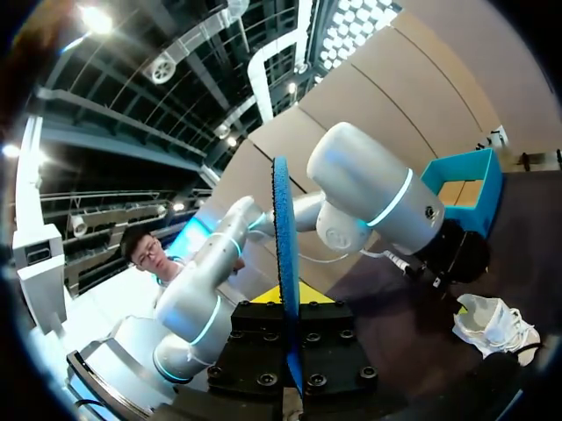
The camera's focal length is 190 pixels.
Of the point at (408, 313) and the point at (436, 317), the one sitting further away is the point at (408, 313).
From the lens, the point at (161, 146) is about 4.75 metres away.
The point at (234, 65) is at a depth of 3.95 metres.
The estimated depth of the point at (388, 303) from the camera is 0.53 metres.
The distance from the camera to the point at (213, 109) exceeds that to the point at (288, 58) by 0.77 metres.
